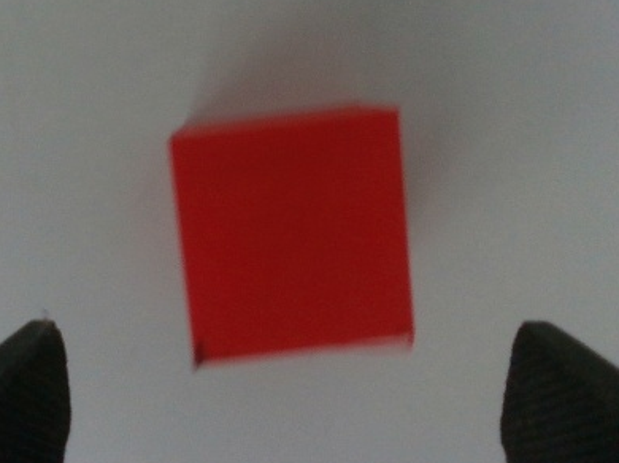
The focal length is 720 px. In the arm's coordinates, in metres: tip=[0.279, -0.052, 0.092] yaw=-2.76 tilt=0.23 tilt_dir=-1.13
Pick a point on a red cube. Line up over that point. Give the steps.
Red cube: at (291, 233)
Going straight down, the gripper lands at: (280, 308)
Gap right in the image ≈ 0.002 m
Gap up in the image ≈ 0.016 m
Image right, in the arm's axes = (cos(yaw), sin(yaw)) = (cos(-2.76), sin(-2.76)) = (-0.928, -0.372)
Image up, in the arm's axes = (-sin(yaw), cos(yaw)) = (0.372, -0.928)
Move = gap right · image right + gap up · image up = 0.002 · (-0.928, -0.372) + 0.016 · (0.372, -0.928) = (0.004, -0.016) m
New position = tip + move = (0.279, -0.052) + (0.004, -0.016) = (0.283, -0.068) m
Length of the move = √(0.004² + (-0.016)²) = 0.016 m
Lined up before moving (within 0.02 m)? 0.016 < 0.02, so yes
